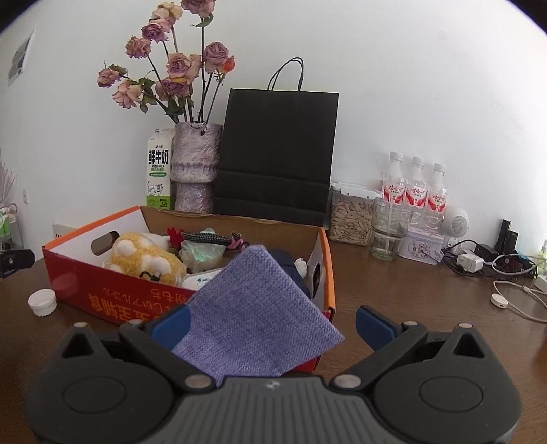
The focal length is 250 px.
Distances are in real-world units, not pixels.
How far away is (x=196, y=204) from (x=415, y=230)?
527mm

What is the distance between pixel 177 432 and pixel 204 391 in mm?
15

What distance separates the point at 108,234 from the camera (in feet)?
1.103

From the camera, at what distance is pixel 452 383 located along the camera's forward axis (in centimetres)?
4.6

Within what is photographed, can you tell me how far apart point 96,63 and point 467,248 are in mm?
1462

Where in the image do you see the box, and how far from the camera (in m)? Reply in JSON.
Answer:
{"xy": [103, 287], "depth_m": 0.206}

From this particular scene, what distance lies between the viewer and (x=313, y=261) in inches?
14.46

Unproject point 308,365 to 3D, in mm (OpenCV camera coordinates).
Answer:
(30, 104, 204)

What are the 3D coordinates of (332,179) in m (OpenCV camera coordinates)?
(0.149, -0.173, 0.630)

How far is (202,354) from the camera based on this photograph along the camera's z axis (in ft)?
0.638

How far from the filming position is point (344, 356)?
9.16 inches

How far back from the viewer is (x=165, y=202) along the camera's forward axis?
2.120ft

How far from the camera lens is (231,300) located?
0.176 metres

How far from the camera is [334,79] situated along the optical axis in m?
0.538

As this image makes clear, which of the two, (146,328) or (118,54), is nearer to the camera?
(146,328)

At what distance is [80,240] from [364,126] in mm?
647

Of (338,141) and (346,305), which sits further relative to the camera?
(338,141)

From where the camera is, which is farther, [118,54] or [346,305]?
[118,54]
